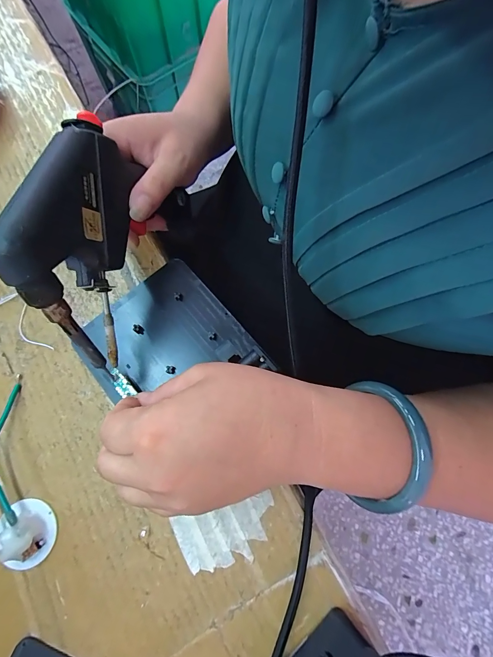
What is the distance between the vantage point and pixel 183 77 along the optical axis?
93.4 centimetres

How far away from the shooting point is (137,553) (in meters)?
0.214

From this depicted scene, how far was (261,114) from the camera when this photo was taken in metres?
0.202

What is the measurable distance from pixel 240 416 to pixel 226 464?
0.023 m

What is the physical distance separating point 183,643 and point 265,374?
182 mm

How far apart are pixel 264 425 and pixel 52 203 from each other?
156 millimetres

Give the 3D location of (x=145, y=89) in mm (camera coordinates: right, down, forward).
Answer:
(-284, -671, 890)

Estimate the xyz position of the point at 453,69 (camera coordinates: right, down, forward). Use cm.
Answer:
(8.2, -10.3, 13.0)

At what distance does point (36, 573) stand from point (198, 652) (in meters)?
0.118

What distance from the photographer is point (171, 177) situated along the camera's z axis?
22.7 centimetres

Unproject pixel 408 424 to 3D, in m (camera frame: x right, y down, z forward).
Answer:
(0.085, 0.051, 0.172)

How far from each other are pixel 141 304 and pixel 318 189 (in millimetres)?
163

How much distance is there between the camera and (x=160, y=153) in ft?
0.752

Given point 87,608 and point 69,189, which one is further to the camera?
point 87,608

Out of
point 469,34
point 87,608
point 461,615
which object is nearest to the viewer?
point 469,34

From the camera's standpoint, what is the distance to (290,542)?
213mm

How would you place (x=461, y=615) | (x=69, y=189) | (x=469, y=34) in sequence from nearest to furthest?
(x=469, y=34) → (x=69, y=189) → (x=461, y=615)

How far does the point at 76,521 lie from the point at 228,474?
14.4 centimetres

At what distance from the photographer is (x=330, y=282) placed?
0.629 feet

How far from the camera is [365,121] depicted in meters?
0.158

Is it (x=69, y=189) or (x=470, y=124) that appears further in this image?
(x=69, y=189)

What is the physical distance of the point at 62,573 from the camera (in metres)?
0.210

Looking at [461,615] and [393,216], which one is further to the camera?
[461,615]
